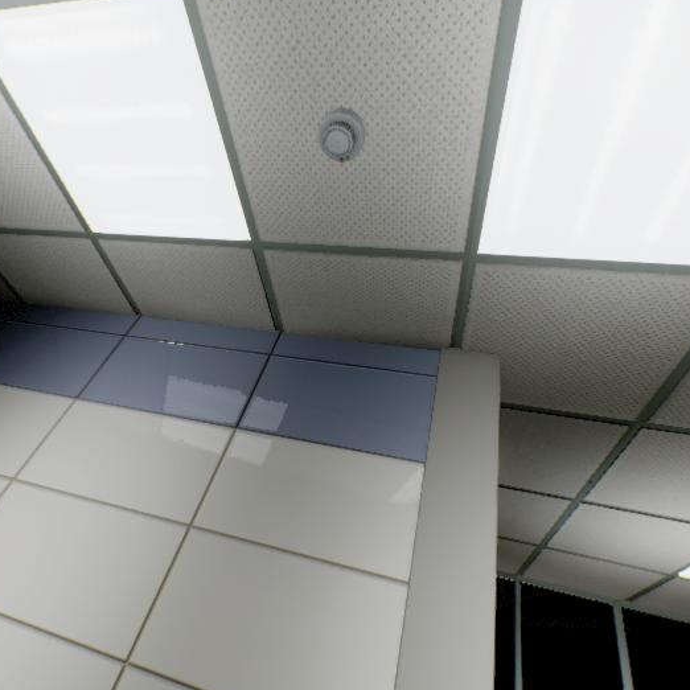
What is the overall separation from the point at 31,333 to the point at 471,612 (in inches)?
118

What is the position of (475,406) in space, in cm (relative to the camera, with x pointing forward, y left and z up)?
(203, -61, -29)

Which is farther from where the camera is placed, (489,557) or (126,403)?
(126,403)

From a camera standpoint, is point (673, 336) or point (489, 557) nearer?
point (489, 557)

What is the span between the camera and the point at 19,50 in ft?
5.42

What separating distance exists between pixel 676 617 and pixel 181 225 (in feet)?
18.2

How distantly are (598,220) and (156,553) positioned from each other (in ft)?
7.09

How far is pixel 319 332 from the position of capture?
2.44m

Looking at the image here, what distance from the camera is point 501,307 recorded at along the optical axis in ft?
6.62

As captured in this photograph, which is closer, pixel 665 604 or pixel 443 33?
pixel 443 33

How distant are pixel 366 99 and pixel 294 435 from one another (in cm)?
142

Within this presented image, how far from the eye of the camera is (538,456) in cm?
282

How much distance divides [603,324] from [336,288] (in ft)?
4.02

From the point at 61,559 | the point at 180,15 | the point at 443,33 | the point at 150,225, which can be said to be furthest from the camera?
the point at 150,225

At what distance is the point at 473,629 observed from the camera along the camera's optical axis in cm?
142

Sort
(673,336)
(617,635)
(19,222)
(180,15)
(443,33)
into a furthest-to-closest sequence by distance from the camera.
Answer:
(617,635)
(19,222)
(673,336)
(180,15)
(443,33)

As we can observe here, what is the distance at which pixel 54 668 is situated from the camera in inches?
56.0

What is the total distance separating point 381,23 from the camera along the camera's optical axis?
1.35 metres

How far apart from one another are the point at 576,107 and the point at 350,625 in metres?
1.87

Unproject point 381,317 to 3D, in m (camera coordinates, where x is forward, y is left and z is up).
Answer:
(2.24, -0.18, 0.14)

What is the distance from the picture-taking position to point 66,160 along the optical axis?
6.48ft

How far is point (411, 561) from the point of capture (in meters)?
1.58

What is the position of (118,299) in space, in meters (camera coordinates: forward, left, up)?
(2.66, 1.47, 0.29)
